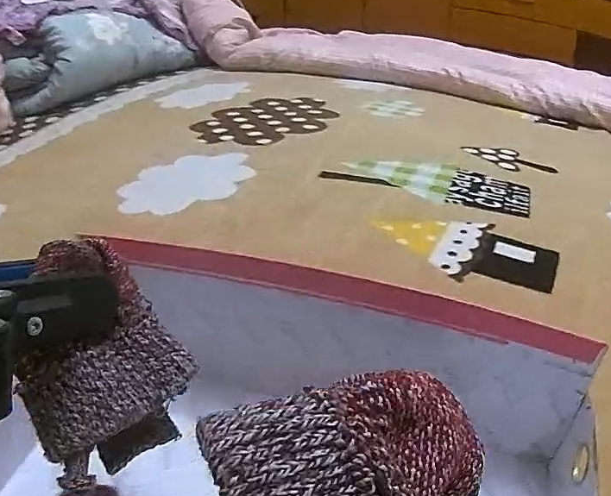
I need to know: is the surface at x=421, y=213 nearer the camera than the surface at x=289, y=180 is?

Yes.

Please report the distance between the lens and the surface at x=592, y=95. Tell me briefly.

Roughly 87 cm.

What's the distance to the surface at x=380, y=269 from the camera position? Tell me briefly.

Looks like 43 cm.

Range to the surface at x=266, y=178? Tell me briefly.

60 cm from the camera.

What distance is the surface at x=150, y=194 from the camera at? Tell me briefly.

58 cm.

how about the surface at x=137, y=34, is it farther than 54 cm from the camera

Yes.

